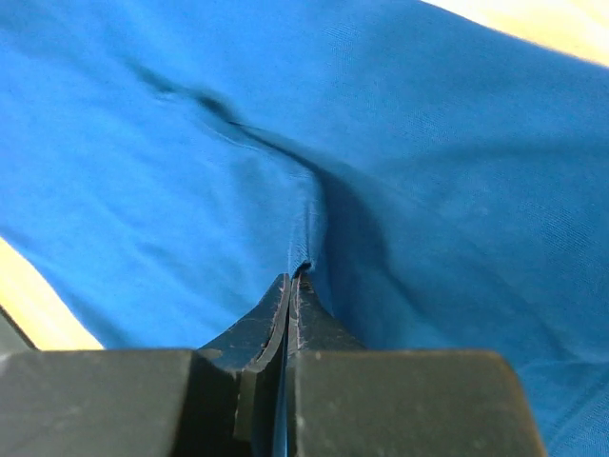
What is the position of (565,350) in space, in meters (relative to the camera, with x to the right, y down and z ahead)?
(0.098, 0.045, 0.140)

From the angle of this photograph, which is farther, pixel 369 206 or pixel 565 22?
pixel 369 206

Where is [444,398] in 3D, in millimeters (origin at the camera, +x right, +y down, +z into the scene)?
(12, 14, 31)

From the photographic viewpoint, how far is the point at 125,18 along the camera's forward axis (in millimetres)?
204

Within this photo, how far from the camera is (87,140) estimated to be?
10.07 inches

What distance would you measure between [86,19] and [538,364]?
0.293 meters

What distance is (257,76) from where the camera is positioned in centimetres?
17.3

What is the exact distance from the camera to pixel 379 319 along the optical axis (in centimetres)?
17.3

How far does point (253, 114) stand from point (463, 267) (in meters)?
0.117

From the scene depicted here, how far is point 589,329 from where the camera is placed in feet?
0.436

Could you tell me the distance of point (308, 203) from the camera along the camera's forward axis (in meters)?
0.171

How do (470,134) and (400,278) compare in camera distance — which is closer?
(470,134)

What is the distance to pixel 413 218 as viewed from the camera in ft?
0.514

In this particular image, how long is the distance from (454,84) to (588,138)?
0.151ft

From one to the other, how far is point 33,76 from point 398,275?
0.937ft

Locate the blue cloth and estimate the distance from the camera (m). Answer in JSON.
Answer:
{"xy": [314, 215], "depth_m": 0.168}

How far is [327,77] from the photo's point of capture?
0.516ft

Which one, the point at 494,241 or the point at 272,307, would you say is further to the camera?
the point at 494,241
